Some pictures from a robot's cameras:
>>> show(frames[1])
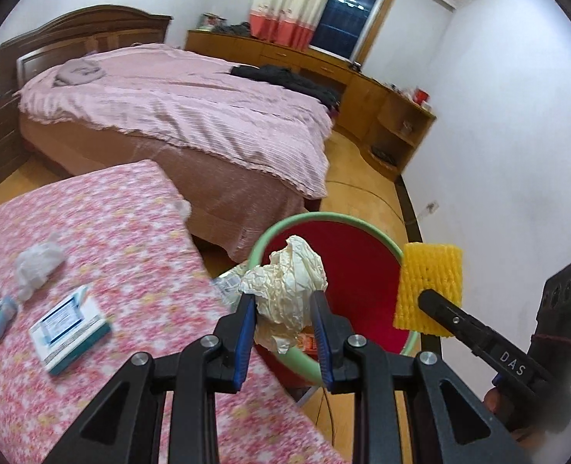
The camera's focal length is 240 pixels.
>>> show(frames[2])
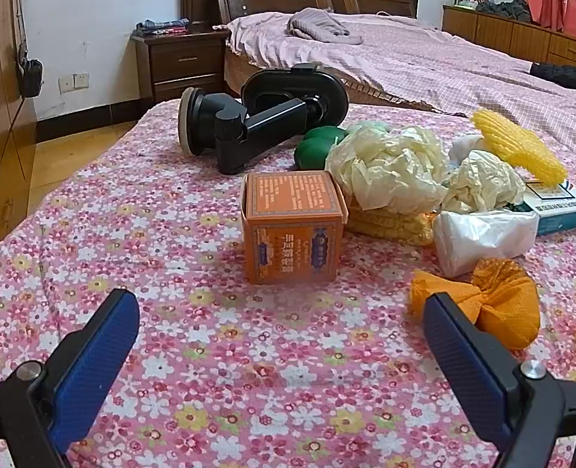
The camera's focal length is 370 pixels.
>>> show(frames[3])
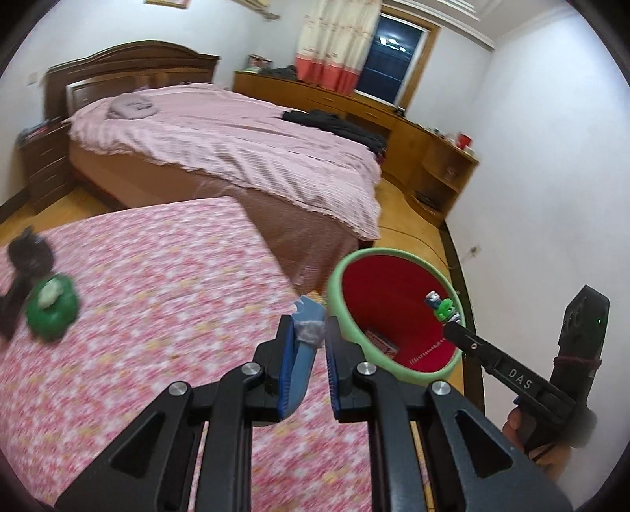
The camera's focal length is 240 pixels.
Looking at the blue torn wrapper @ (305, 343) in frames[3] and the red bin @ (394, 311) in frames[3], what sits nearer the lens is the blue torn wrapper.
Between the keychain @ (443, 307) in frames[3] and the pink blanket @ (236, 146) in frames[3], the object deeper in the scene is the pink blanket.
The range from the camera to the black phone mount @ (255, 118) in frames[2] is 29.1 cm.
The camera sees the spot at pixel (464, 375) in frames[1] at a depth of 60.1 cm.
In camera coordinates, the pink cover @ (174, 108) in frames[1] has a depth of 65.4 cm.
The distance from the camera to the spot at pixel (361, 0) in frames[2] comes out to 223.0 cm.
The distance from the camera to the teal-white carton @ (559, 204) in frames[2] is 22.9 cm.
